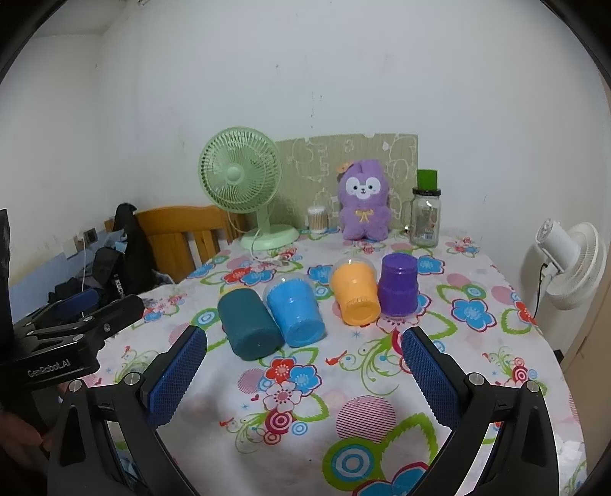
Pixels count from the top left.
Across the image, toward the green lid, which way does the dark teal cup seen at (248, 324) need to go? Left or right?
Right
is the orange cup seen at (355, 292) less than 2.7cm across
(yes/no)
No
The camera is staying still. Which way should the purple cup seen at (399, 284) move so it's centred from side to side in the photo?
Left
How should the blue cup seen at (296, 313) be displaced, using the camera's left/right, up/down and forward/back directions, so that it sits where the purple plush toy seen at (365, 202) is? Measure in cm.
Right 16.3cm, then up 20.9cm, then forward 28.8cm
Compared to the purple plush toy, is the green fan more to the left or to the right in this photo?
Left
